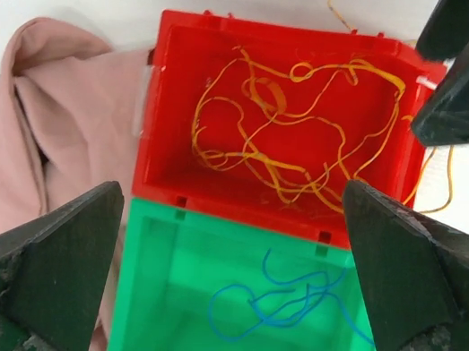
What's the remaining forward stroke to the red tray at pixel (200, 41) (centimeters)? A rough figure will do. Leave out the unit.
13
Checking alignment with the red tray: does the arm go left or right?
left
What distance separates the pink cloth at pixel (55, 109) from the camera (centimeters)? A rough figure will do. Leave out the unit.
28
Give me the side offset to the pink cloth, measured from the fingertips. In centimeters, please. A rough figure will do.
13 to the left
